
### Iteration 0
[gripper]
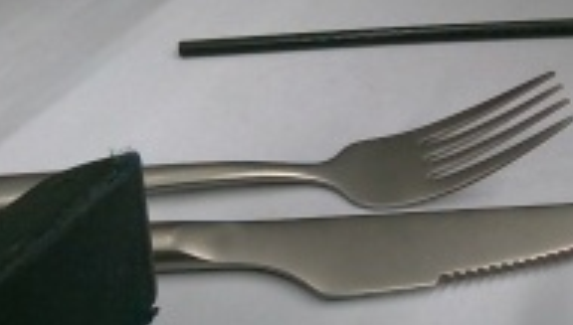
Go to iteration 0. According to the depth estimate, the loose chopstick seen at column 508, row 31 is 0.21 m from the camera.

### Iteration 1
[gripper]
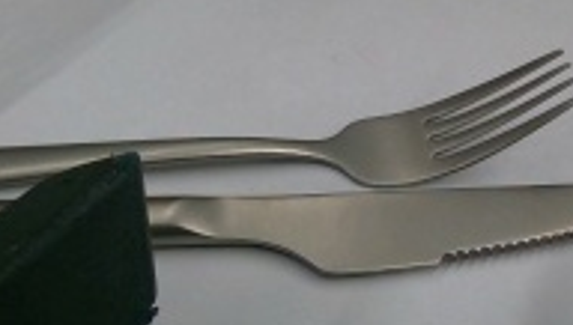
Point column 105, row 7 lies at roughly 0.21 m from the camera.
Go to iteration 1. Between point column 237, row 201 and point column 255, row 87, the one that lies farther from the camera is point column 255, row 87.
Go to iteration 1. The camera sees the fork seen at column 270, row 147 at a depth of 0.17 m.
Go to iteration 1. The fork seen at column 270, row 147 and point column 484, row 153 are 0.06 m apart.
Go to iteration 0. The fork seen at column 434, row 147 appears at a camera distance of 0.18 m.
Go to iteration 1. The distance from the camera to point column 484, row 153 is 0.17 m.
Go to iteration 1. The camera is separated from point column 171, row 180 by 0.17 m.
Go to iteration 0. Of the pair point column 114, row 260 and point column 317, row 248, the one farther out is point column 317, row 248.
